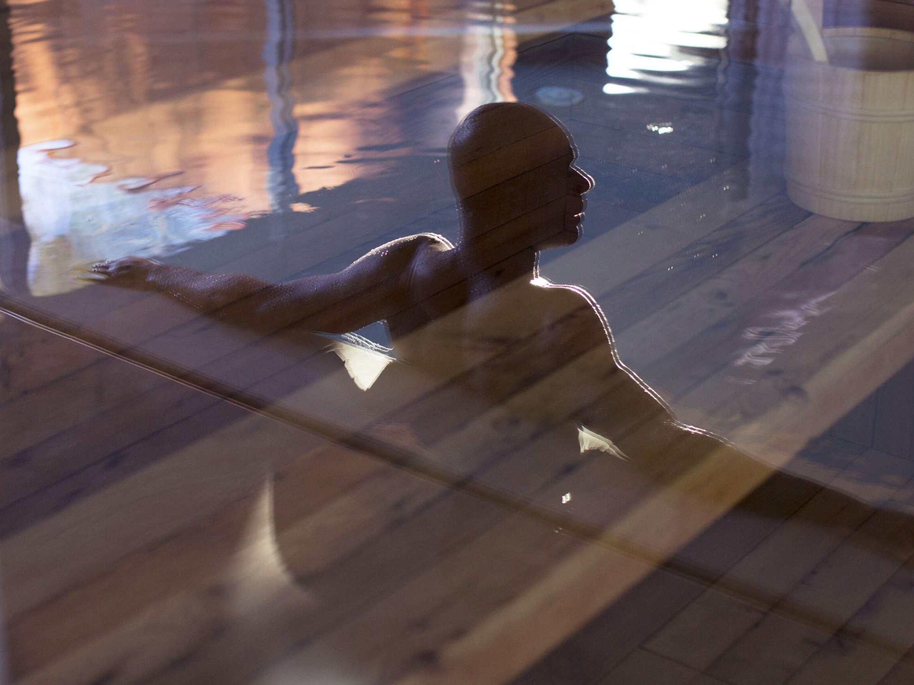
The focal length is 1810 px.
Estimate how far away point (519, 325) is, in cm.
204.0
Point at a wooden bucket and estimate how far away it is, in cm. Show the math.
Pixel: (867, 121)
Edges: (838, 217), (893, 31)
Span in the image = sqrt((893 - 838)^2 + (217 - 31)^2) = 194 px
True span: about 27.0 cm
Distance from the camera = focal length * true span / span in the image = 1810 * 27.0 / 194 = 251.9 cm
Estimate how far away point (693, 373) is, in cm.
210.2
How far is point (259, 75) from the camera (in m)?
3.014
